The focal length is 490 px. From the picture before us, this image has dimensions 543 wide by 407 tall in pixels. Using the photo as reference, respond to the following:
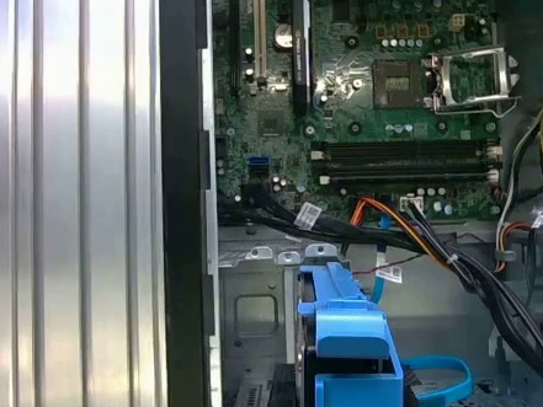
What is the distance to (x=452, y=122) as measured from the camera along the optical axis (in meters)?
0.41

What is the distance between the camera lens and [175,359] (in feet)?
0.82

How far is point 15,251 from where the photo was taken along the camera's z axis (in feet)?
1.42

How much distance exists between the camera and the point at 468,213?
0.41 m

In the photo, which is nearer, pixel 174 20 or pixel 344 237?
pixel 174 20

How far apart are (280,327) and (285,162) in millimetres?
142

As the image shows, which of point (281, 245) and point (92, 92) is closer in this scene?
point (281, 245)

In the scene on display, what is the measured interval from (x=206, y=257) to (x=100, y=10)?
0.972 feet

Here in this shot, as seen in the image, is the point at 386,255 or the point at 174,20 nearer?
the point at 174,20

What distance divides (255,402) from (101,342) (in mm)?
149

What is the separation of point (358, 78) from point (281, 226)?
15.3 centimetres

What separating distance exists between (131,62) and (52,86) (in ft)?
0.23

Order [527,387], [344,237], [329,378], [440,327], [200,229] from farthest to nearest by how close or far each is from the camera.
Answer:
[440,327] > [527,387] > [344,237] > [200,229] > [329,378]

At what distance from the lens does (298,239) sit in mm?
380

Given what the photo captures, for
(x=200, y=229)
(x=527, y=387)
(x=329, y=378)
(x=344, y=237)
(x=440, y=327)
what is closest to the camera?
(x=329, y=378)

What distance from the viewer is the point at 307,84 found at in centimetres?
34.4

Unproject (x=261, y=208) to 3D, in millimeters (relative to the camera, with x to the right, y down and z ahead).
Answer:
(-7, 4, 365)

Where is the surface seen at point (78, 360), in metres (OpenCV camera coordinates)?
(-0.163, 0.134, 0.426)

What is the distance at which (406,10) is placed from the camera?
415 millimetres

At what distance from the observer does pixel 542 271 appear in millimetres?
345

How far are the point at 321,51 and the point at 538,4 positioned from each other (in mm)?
172

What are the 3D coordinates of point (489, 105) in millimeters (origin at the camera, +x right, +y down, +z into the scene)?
(184, -83, 397)

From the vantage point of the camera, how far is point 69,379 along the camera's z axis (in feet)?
1.40
